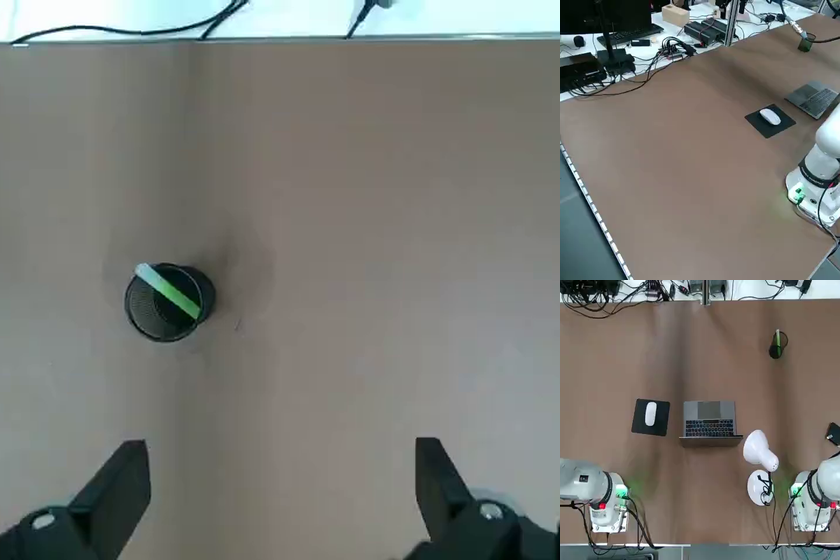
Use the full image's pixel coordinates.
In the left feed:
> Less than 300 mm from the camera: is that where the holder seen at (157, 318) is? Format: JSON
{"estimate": false}
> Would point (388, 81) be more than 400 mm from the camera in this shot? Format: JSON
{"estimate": true}
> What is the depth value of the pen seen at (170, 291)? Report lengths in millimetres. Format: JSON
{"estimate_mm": 537}
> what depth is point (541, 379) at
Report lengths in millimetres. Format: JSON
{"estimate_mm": 588}
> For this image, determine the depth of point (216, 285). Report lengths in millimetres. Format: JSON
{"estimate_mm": 615}
